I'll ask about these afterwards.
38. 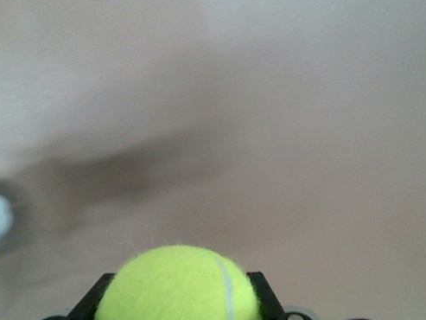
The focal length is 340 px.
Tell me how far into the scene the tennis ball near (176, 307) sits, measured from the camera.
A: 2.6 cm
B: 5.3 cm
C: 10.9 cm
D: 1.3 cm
C
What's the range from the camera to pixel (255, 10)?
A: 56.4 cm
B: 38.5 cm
B
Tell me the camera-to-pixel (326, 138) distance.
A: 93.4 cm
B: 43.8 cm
B
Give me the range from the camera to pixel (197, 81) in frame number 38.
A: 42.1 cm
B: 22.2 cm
A
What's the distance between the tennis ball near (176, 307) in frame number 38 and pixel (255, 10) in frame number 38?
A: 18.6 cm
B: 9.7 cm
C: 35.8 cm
C
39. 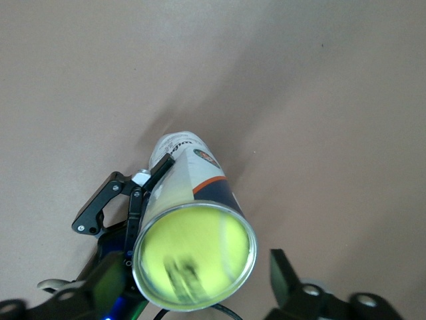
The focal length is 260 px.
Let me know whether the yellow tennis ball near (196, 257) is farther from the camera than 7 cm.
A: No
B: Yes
B
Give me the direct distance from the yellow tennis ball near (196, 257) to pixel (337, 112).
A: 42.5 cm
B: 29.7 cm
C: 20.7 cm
B
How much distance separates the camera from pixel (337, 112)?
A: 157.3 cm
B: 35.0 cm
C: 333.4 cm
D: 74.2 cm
B
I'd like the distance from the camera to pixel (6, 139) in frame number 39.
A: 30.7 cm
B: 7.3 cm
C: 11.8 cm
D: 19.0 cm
A
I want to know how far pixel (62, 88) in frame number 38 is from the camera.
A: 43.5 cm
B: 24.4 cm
A
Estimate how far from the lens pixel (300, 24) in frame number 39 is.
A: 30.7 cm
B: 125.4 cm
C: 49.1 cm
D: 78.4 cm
A
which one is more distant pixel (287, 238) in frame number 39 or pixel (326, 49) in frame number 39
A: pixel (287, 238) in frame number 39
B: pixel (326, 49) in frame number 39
A
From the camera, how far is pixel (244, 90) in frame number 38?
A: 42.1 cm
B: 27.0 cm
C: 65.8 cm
A
